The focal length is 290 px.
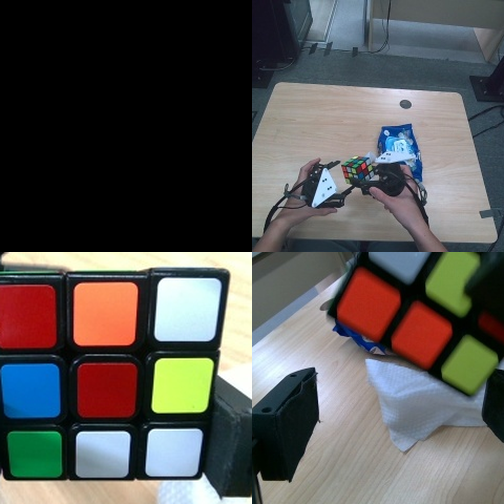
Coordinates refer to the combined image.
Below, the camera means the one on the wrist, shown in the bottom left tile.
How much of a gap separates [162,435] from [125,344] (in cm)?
2.8

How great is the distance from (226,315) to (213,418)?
0.208 metres

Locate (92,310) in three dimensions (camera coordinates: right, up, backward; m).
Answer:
(-0.008, 0.017, -0.069)

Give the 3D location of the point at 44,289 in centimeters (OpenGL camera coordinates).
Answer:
(-2.0, 2.1, -6.5)

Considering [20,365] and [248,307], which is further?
[248,307]

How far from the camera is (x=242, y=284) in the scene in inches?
11.27

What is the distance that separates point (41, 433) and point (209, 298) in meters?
0.056

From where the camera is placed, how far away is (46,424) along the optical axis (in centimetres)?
7.7

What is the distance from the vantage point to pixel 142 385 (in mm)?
78

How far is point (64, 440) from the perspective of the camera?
0.259 feet

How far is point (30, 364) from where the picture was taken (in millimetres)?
71

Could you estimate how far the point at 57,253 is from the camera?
384 millimetres

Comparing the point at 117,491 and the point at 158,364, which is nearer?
the point at 158,364

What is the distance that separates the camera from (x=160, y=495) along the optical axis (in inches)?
7.81

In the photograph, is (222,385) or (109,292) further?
(222,385)

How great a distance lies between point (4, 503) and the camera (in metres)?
0.215
